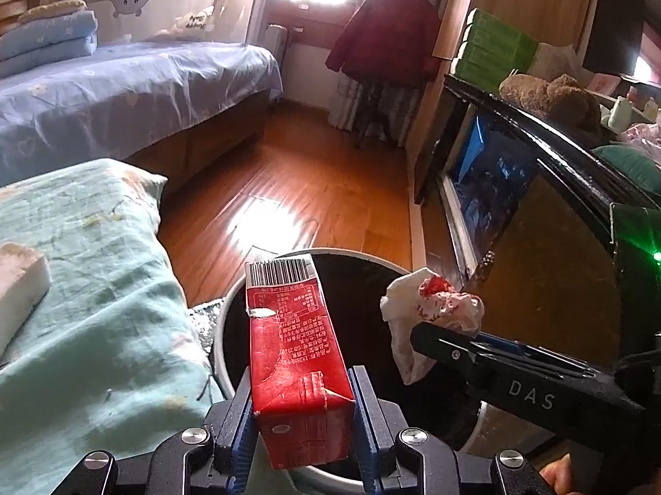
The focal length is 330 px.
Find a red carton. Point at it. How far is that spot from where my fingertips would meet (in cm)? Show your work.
Where the fingertips would meet: pixel (301, 377), depth ≈ 13.1 cm
Red carton: pixel (302, 390), depth ≈ 9.7 cm
Ahead = object depth − fingertip depth = 9.7 − 13.1 = -3.4 cm
Right of the fingertips ≈ 0.0 cm
Down from the fingertips ≈ -0.5 cm
Total distance = √(ahead² + right² + down²) = √((-3.4)² + 0.0² + (-0.5)²) = 3.4 cm
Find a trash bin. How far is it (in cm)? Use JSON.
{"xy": [355, 279], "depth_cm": 30.0}
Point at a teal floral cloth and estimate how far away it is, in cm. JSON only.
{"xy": [108, 363], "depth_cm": 14.7}
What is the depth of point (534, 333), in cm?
32.6
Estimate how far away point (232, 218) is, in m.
1.095
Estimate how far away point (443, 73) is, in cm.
122.6
